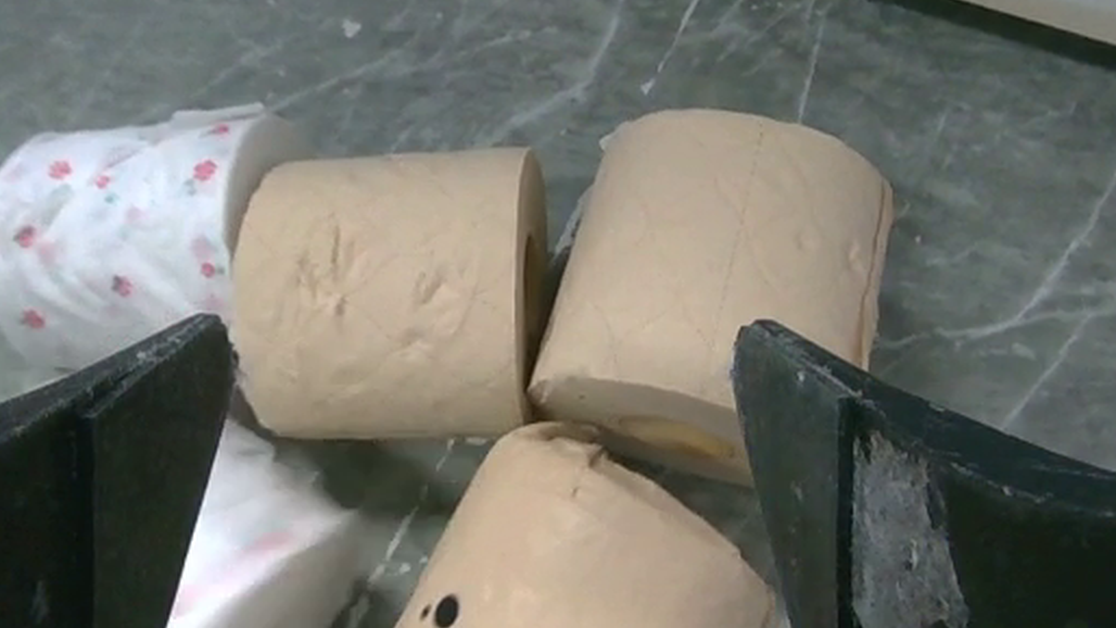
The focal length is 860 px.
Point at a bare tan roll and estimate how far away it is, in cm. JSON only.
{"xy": [726, 220], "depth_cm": 28.6}
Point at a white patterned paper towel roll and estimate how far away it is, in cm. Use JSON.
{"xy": [109, 227], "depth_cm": 33.5}
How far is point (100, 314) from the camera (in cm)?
34.1
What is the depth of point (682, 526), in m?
0.246
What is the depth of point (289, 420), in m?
0.323
